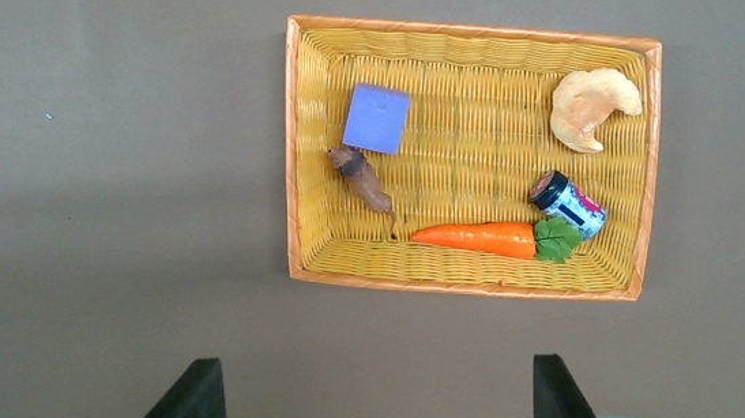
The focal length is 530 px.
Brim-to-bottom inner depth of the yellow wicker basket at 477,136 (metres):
0.065
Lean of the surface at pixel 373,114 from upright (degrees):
86
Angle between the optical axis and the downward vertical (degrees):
12
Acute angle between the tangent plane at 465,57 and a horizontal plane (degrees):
63
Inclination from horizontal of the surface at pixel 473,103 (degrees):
3
